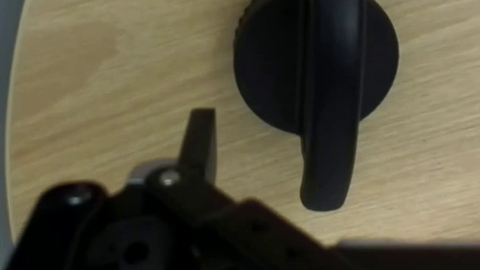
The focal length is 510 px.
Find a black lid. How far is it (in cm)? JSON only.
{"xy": [334, 55], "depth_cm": 16.7}
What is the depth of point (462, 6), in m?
0.22
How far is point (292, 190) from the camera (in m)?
0.26
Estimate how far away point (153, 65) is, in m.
0.23
